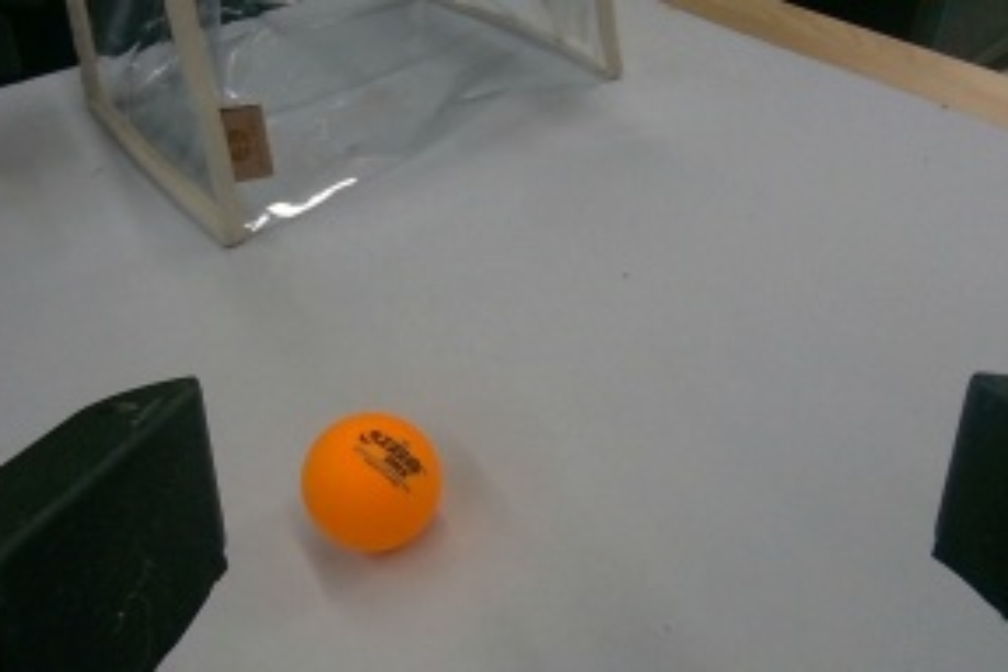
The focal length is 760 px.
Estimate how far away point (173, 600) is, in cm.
8.0
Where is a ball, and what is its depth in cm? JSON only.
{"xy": [372, 481], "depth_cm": 20.4}
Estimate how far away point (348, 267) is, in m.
0.329
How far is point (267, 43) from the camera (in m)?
0.506
